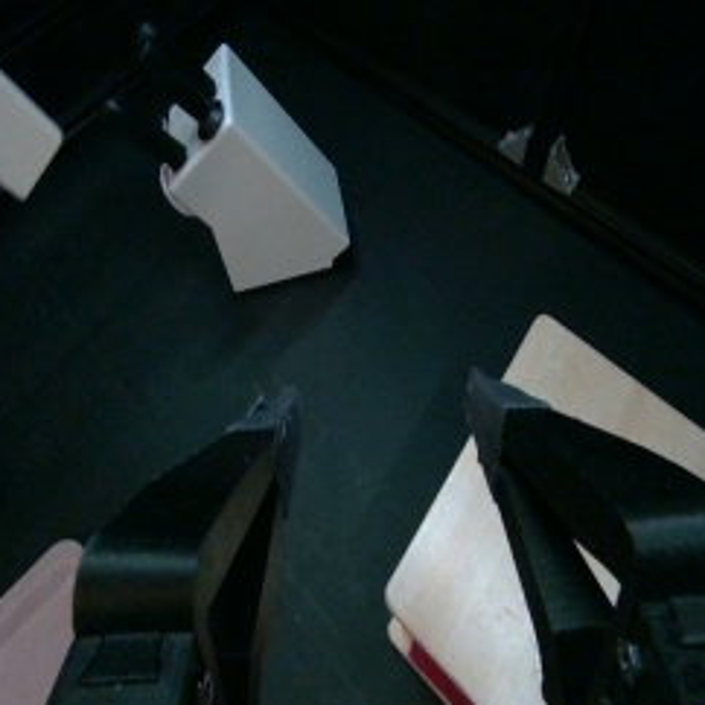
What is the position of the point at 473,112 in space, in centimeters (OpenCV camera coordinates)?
(11.8, -17.5, 43.9)

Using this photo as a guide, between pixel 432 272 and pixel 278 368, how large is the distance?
147mm

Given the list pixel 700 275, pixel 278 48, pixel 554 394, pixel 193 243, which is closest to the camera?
pixel 554 394

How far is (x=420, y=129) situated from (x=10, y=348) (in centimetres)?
41.8

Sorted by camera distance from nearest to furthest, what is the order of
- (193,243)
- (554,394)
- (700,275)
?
(554,394) < (700,275) < (193,243)

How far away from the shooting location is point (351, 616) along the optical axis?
29.8 centimetres

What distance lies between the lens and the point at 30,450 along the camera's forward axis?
1.197 ft

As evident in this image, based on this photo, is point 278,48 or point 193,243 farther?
point 278,48

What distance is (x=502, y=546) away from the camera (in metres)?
0.21

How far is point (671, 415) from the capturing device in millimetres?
225

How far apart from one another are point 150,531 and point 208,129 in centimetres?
25.7

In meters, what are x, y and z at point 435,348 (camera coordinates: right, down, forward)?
(0.067, -0.003, 0.371)

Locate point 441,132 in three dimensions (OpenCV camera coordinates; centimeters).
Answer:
(9.1, -16.8, 46.2)

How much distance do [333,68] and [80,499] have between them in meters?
0.42

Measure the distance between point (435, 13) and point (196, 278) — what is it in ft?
0.93

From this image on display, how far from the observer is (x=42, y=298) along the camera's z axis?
16.91 inches

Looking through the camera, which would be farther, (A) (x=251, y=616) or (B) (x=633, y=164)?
(B) (x=633, y=164)

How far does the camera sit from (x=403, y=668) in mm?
285

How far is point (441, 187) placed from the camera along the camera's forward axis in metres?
0.44

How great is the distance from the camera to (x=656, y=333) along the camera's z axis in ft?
1.18

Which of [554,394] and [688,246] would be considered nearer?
[554,394]

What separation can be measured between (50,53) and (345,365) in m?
0.48

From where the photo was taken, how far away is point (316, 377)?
36.9cm
